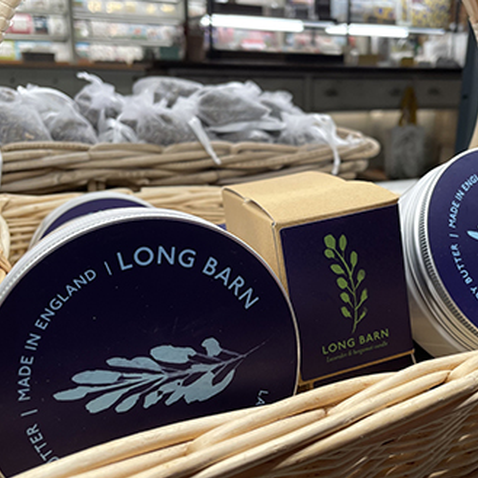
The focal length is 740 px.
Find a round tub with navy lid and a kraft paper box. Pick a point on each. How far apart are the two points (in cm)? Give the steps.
Round tub with navy lid: at (128, 336), depth ~ 20.8 cm
Kraft paper box: at (330, 265), depth ~ 24.2 cm
Offset across the image ~ 6.2 cm
Depth offset = 24.2 - 20.8 = 3.4 cm
Straight-line distance = sqrt(offset across the image**2 + depth offset**2) = sqrt(6.2**2 + 3.4**2) = 7.1 cm
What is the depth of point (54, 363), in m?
0.202
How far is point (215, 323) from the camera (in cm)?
21.5
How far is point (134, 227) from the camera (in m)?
0.204
